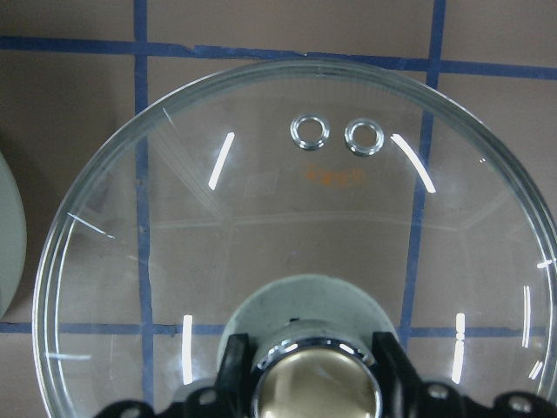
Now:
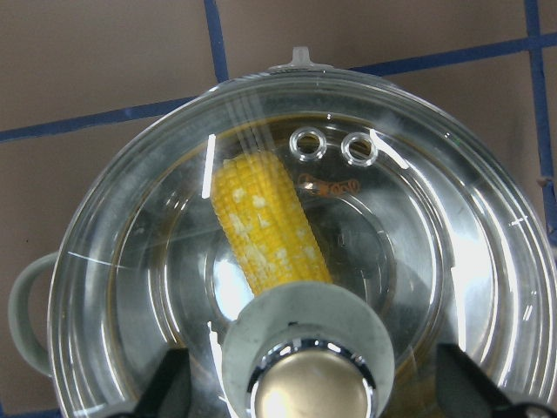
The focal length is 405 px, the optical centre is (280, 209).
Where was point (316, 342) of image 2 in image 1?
moved
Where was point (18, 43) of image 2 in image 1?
out of view
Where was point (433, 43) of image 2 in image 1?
[39, 26]
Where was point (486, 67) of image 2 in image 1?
[90, 62]
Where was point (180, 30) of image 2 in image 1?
out of view
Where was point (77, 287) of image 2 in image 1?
out of view
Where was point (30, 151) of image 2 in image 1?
out of view
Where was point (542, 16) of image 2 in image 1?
[151, 24]
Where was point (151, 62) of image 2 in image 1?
out of view
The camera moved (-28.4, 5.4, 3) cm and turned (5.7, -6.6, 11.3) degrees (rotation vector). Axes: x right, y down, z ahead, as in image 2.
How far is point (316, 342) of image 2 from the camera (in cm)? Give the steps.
Same point in image 1: it moved, so can't triangulate
Depth by eye ≈ 13.8 cm
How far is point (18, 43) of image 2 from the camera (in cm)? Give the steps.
Same point in image 1: out of view, so can't triangulate
Depth by eye ≈ 31.6 cm
